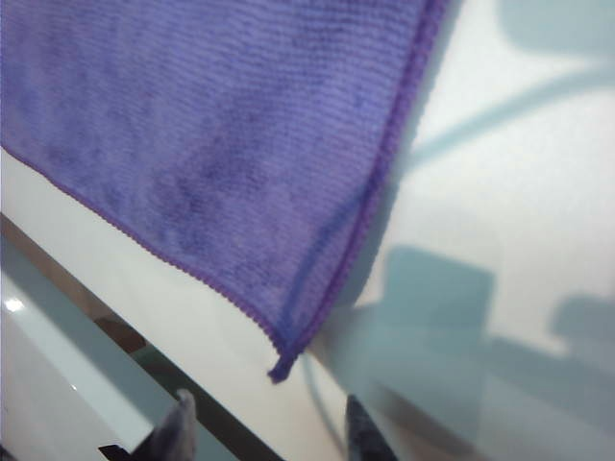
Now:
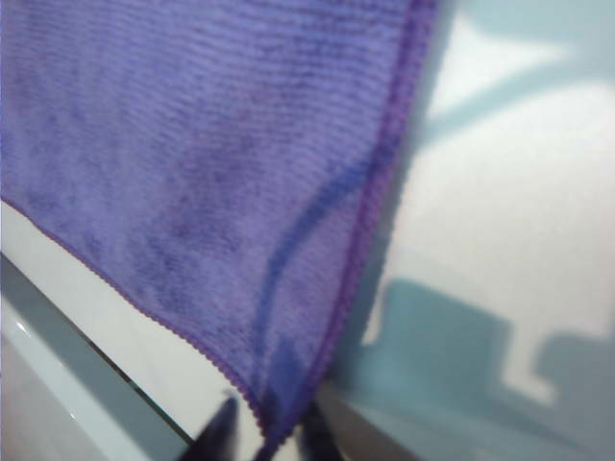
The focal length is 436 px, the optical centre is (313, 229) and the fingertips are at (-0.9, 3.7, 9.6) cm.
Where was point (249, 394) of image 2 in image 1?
[265, 322]
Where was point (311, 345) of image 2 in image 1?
[330, 265]
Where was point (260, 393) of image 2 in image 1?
[276, 319]
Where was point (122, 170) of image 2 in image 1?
[155, 117]
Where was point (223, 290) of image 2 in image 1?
[244, 228]
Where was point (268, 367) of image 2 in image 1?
[284, 296]
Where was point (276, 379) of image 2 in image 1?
[292, 304]
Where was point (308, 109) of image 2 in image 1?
[342, 53]
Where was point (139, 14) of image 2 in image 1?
out of view
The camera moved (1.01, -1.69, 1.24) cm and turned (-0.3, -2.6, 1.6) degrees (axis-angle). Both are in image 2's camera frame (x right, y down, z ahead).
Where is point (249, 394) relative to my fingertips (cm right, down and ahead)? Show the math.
Same point in image 1: (265, 322)
Lens distortion: small
Without the rotation = (265, 322) rotated by (0.3, 2.6, -1.6) degrees = (288, 320)
Shift in y = 320 − 394 = -74 px
Pixels from centre = 320 − 229 = 91 px
Depth = (focal length × move down − pixels from centre × move ahead) ÷ shift = (436 × (-1.69) − 91 × 1.24) ÷ (-74) = (-736.84 − 112.84) ÷ (-74) = -849.68 ÷ (-74) = 11.5 cm
Right of the camera = (x − centre x) × depth ÷ focal length = (249 − 313) × 11.5 ÷ 436 = -1.7 cm
Down from the camera = (y − centre y) × depth ÷ focal length = (394 − 229) × 11.5 ÷ 436 = 4.4 cm
Offset = (right, down, depth) − fingertips = (-1.7, 4.4, 11.5) − (-0.9, 3.7, 9.6) = (-0.8, 0.7, 1.9) cm
If I closed now, would that point be between the fingertips? maybe
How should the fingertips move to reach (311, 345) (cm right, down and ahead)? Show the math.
Same point in image 1: (330, 265)
Lens distortion: small
Without the rotation = (330, 265) rotated by (0.3, 2.6, -1.6) degrees = (351, 262)
Shift in y = 262 − 345 = -83 px
Pixels from centre = 262 − 229 = 33 px
Depth = (focal length × move down − pixels from centre × move ahead) ÷ shift = (436 × (-1.69) − 33 × 1.24) ÷ (-83) = (-736.84 − 40.92) ÷ (-83) = -777.76 ÷ (-83) = 9.4 cm
Right of the camera = (x − centre x) × depth ÷ focal length = (311 − 313) × 9.4 ÷ 436 = 0.0 cm
Down from the camera = (y − centre y) × depth ÷ focal length = (345 − 229) × 9.4 ÷ 436 = 2.5 cm
Offset = (right, down, depth) − fingertips = (0.0, 2.5, 9.4) − (-0.9, 3.7, 9.6) = (0.9, -1.2, -0.2) cm
If I closed now, would that point be between the fingertips? maybe
